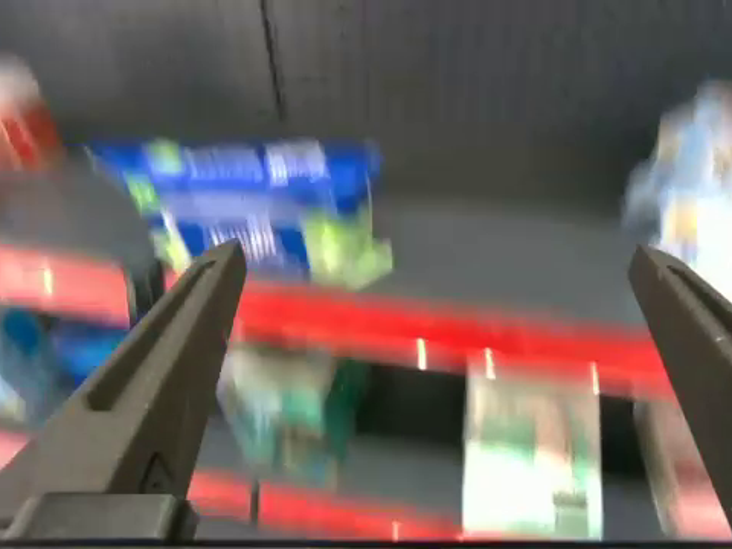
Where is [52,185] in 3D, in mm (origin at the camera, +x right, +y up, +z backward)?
(-328, 93, -549)

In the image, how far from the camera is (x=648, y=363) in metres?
0.34

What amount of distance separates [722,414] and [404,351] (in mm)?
312

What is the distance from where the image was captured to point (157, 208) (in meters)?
0.39

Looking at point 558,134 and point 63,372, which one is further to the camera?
point 63,372

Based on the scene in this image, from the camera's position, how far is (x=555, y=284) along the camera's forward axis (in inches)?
15.52

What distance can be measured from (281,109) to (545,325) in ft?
1.43

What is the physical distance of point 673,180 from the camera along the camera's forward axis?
40.5 centimetres

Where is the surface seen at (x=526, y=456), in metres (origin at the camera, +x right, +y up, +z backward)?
(0.207, -0.236, -0.629)

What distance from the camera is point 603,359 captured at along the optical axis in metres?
0.35

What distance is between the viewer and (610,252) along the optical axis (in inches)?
16.46

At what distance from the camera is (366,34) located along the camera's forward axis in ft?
1.85

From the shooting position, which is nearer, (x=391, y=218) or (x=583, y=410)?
(x=391, y=218)

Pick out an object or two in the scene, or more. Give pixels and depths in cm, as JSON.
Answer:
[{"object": "blue pack", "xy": [235, 197], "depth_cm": 36.4}]

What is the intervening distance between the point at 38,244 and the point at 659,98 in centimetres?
63.7

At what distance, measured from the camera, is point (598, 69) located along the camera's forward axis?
52.5 centimetres

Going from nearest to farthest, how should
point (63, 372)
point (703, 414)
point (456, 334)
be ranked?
1. point (703, 414)
2. point (456, 334)
3. point (63, 372)

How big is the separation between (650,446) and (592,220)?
419 mm
